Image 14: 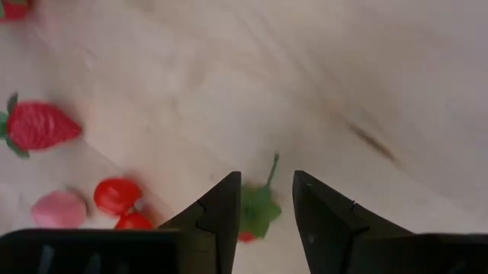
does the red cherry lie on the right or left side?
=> left
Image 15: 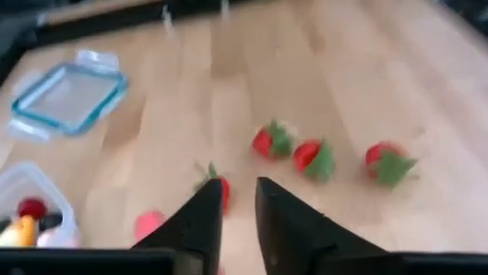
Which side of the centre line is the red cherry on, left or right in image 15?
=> left
